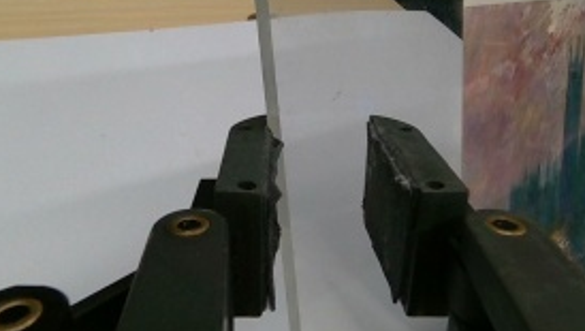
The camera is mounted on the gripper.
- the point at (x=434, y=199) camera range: 7.8 cm
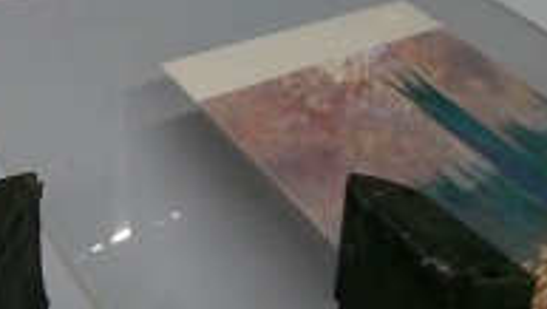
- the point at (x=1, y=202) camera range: 8.8 cm
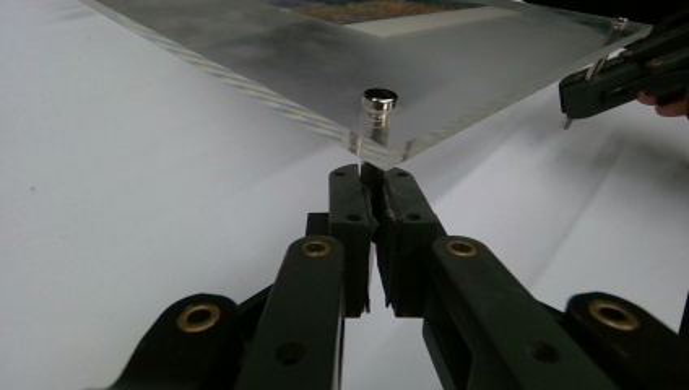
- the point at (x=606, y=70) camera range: 22.6 cm
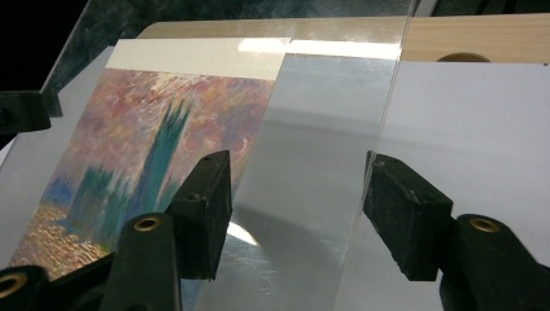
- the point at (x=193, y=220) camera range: 7.3 cm
